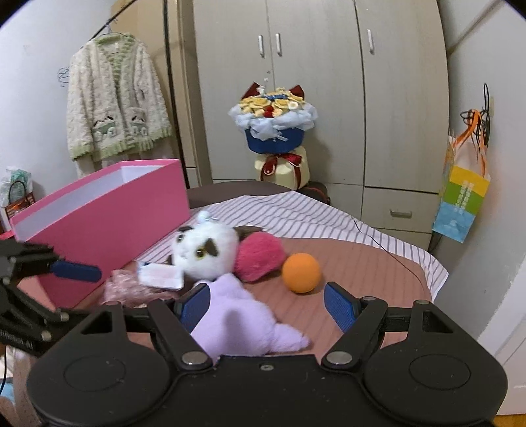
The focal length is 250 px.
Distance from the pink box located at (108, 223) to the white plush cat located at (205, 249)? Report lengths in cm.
15.7
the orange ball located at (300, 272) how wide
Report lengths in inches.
1.6
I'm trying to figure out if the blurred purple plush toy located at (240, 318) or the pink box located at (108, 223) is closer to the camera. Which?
blurred purple plush toy
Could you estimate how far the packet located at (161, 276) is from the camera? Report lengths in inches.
8.2
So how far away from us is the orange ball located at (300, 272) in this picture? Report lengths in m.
0.235
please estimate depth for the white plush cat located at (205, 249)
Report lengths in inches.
9.1
